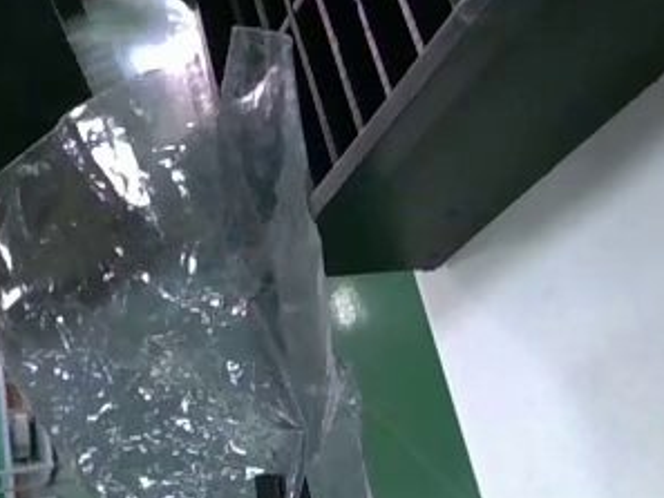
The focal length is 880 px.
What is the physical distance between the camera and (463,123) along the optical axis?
483 mm

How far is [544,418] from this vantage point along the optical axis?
59.3 cm

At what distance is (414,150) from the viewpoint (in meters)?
0.496

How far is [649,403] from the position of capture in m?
0.517

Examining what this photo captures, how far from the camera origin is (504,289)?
24.45 inches

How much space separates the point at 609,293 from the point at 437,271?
0.567 feet

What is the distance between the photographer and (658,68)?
48.5 centimetres

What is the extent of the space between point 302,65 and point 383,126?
0.168 m

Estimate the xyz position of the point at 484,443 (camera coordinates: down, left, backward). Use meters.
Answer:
(0.137, -0.107, -0.649)

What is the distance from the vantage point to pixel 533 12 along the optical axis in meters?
0.402

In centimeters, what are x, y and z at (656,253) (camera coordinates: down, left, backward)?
(0.1, -17.8, -50.5)

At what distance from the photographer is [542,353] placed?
0.593m

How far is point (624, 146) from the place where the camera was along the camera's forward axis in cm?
52.1

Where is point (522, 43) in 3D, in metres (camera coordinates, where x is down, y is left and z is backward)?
(-0.099, -0.090, -0.424)

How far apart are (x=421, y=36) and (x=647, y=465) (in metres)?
0.272

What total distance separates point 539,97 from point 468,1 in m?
0.099
